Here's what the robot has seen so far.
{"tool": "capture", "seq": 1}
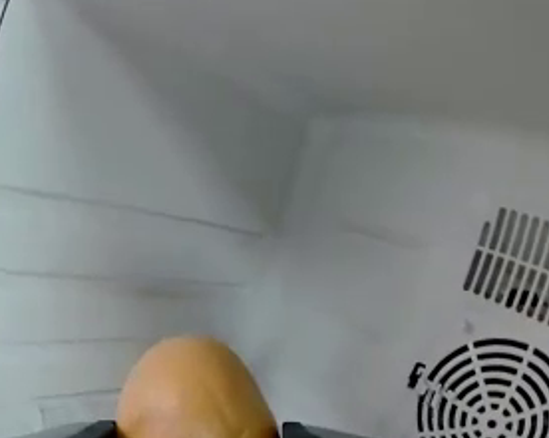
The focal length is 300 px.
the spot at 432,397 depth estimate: 0.142 metres
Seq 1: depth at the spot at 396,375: 0.159 metres
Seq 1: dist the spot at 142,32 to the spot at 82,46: 0.029 metres
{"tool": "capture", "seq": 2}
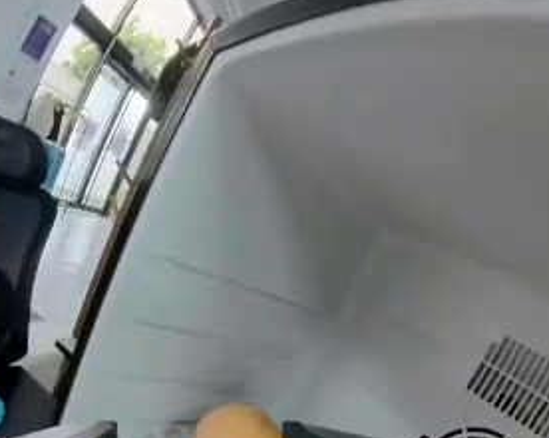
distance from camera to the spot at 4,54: 1.865 metres
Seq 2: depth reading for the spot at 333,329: 0.271 metres
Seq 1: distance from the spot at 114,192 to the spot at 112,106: 0.043 metres
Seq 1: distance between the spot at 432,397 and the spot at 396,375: 0.023 metres
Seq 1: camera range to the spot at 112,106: 0.132 metres
